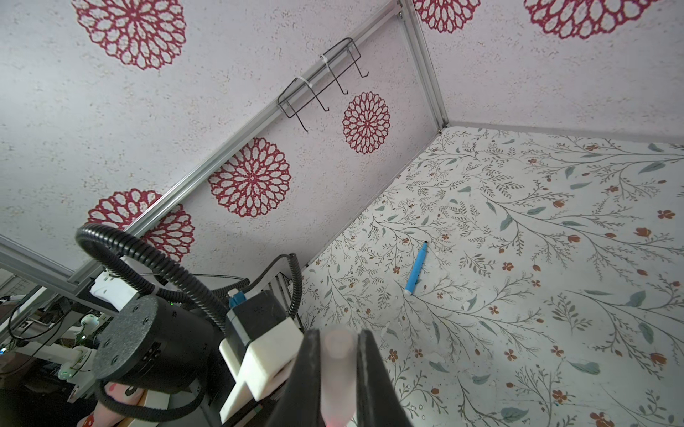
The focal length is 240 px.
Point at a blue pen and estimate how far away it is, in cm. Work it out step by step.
Pixel: (409, 288)
Opposite edges: (408, 293), (427, 242)
Span in pixels = √((427 − 408)² + (293 − 242)²) = 54 px
Actual span ≈ 11.6 cm
Distance from the camera = focal length × actual span / span in pixels = 240 × 11.6 / 54 = 51.6 cm
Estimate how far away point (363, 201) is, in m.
0.83
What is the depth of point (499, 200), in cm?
50.8
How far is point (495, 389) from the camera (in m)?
0.33
